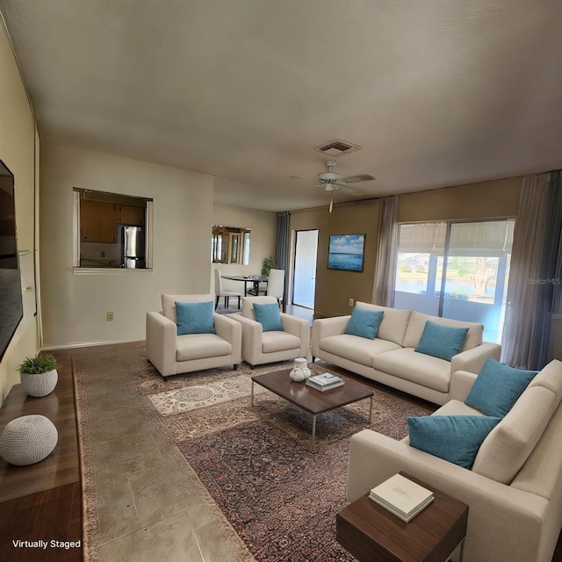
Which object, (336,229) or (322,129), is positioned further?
(336,229)

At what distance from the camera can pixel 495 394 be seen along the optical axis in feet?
6.65

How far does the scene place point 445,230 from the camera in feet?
17.7

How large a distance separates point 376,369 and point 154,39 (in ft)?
11.1

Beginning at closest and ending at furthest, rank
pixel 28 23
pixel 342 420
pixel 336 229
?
pixel 28 23 → pixel 342 420 → pixel 336 229

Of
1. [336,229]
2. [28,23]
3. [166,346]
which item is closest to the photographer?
[28,23]

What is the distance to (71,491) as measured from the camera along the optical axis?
55.2 inches

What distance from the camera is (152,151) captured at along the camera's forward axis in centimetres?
416

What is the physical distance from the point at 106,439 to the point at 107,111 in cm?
286

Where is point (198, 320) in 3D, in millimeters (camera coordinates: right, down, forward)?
(-983, 479, 3881)

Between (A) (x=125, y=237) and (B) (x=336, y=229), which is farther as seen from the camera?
(B) (x=336, y=229)

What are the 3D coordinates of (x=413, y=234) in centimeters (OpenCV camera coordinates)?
(241, -84, 592)

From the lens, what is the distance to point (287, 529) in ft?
5.41

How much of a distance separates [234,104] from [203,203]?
263 cm

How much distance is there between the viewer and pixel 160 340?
134 inches

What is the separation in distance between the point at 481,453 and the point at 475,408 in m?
0.88

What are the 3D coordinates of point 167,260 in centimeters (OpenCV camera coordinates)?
(-175, -32, 500)

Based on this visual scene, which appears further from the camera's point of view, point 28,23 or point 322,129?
point 322,129

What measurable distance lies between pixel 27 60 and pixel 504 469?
3.69 metres

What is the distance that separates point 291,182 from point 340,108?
281cm

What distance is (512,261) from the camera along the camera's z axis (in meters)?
4.53

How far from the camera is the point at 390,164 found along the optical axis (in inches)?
167

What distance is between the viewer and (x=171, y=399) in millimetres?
3029
